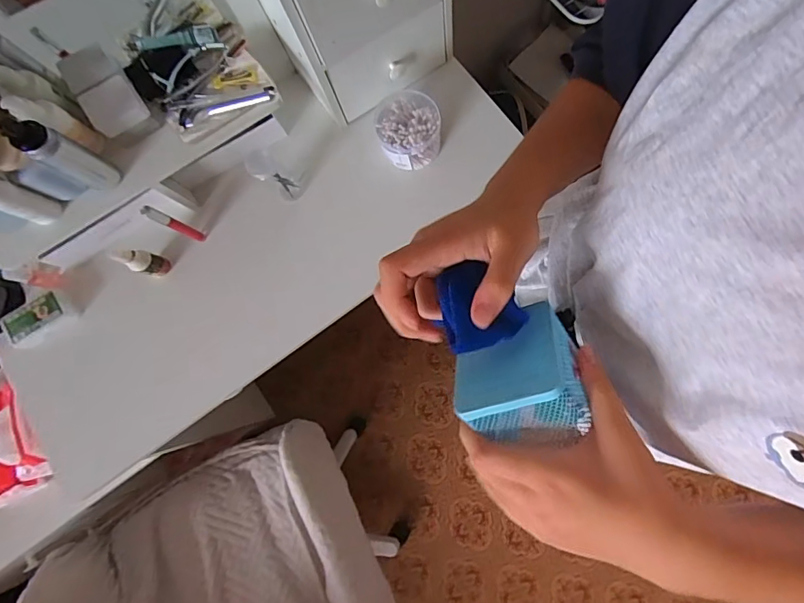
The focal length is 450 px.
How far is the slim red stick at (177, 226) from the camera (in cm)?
63.0
